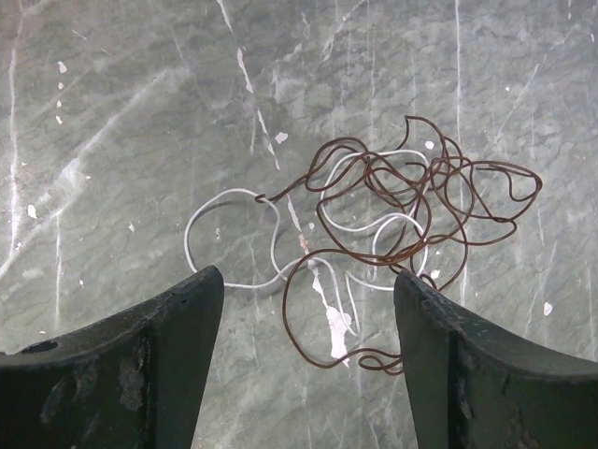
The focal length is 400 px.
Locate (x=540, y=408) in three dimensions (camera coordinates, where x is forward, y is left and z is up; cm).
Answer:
(4.9, -3.1, -2.3)

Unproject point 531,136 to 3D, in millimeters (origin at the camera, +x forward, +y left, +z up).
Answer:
(324, -194, 74)

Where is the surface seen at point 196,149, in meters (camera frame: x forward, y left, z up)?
(0.247, 0.061, 0.045)

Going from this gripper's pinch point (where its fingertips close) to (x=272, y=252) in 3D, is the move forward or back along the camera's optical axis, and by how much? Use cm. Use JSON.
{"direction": "forward", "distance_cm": 10.0}

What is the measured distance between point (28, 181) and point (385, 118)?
222mm

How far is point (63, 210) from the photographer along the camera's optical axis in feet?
0.733

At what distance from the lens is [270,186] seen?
257 millimetres

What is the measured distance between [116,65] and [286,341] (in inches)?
7.55

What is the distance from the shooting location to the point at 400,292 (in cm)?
13.3

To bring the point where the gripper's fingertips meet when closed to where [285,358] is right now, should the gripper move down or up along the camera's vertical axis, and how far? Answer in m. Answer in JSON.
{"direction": "down", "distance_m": 0.063}

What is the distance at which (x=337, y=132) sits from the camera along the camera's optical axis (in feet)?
0.901

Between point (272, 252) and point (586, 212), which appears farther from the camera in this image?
point (586, 212)

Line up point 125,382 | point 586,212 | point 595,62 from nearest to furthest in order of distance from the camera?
point 125,382, point 586,212, point 595,62

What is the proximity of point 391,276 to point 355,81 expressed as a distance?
139 mm

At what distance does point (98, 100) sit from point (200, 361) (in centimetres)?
18.0

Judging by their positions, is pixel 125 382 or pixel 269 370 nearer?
pixel 125 382

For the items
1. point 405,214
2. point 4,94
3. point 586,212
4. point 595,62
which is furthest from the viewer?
point 595,62

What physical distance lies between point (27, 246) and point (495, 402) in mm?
232

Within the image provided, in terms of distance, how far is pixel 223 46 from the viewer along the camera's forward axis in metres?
0.261

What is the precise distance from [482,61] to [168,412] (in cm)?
33.8

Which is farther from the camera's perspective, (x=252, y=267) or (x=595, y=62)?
(x=595, y=62)

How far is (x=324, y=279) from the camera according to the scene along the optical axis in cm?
25.8

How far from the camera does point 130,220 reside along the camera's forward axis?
23.2 centimetres

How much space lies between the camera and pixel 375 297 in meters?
0.265

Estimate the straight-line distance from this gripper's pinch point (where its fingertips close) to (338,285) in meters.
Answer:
0.115

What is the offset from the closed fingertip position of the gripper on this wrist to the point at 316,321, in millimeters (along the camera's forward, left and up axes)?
(103, -8, -42)

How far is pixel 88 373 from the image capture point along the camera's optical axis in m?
0.066
